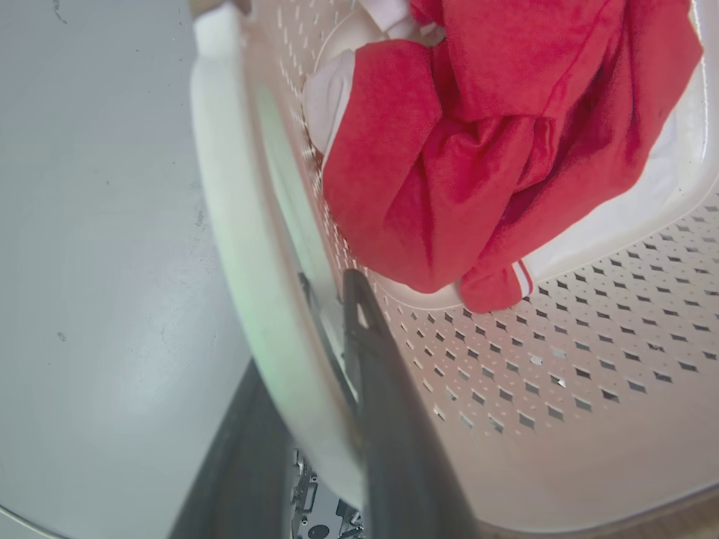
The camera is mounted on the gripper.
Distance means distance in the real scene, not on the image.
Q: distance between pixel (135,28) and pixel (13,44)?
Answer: The 3D distance between pixel (135,28) and pixel (13,44) comes to 5.6 inches.
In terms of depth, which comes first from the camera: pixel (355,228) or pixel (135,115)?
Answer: Weighing pixel (355,228) against pixel (135,115) for camera distance, the nearer is pixel (355,228).
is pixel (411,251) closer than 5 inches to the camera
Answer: No
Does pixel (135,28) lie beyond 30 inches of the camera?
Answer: No
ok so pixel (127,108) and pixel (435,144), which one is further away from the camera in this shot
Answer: As for pixel (127,108) and pixel (435,144), the farther away is pixel (127,108).
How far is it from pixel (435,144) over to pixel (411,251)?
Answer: Straight-line distance, pixel (435,144) to pixel (411,251): 2.4 inches.
